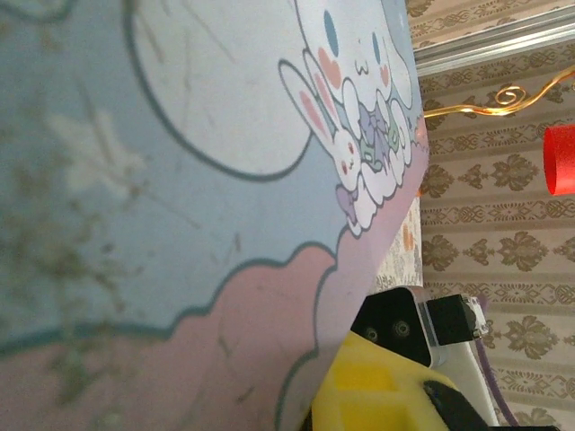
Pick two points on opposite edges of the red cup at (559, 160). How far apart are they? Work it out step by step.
Actual span: about 8.0 cm
Endpoints: (559, 126), (559, 194)
Span in the image = 194 - 126 = 68 px
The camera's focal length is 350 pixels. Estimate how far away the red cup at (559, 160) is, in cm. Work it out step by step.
Depth = focal length * actual span / span in the image = 350 * 8.0 / 68 = 41.2 cm
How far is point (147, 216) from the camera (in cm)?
4.4
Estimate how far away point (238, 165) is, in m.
0.054
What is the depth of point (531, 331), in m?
0.565
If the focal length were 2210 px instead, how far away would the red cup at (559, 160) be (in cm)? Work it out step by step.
Depth = focal length * actual span / span in the image = 2210 * 8.0 / 68 = 260.0 cm
